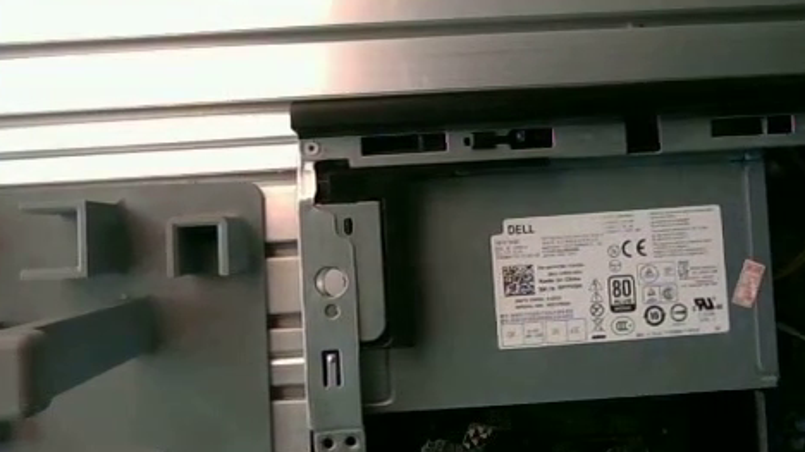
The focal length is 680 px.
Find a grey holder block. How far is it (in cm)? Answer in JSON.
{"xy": [7, 373], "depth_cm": 23.1}
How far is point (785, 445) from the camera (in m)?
0.351
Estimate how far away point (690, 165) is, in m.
0.225
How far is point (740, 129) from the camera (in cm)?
21.7
